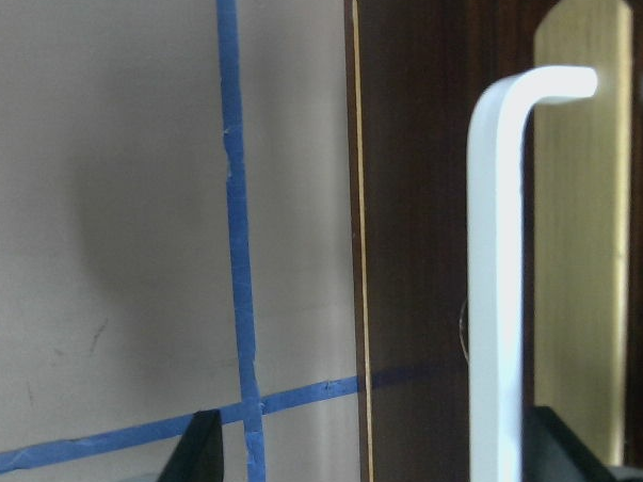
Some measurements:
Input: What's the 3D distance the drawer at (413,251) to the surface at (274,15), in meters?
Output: 0.141 m
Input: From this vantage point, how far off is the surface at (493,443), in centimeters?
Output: 13.0 cm
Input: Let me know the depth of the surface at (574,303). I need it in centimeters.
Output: 13.6 cm
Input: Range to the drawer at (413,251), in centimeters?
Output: 22.1 cm
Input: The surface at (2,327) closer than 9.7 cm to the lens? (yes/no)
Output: no
